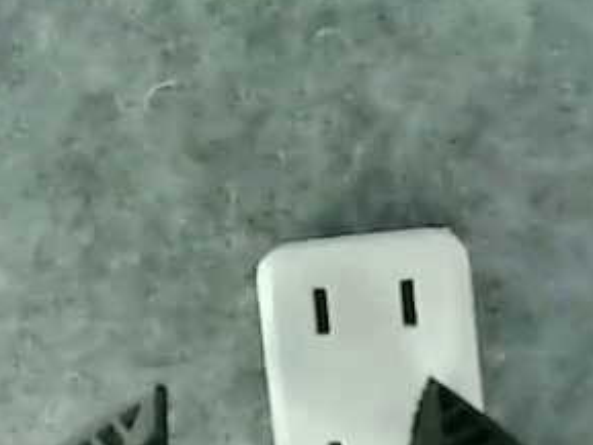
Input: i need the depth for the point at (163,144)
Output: The depth is 15.2 centimetres.
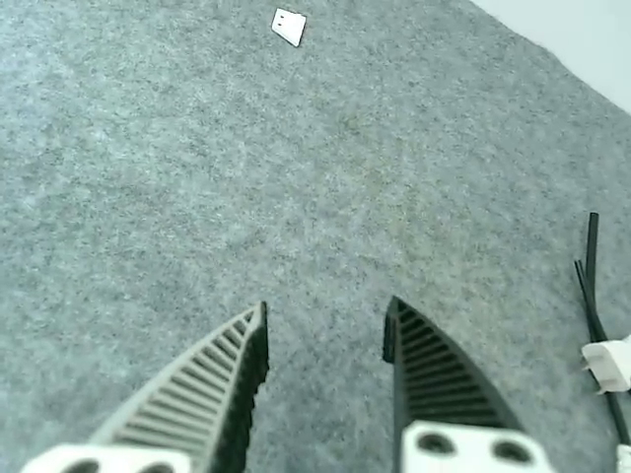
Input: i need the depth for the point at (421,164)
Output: The depth is 26.7 centimetres.
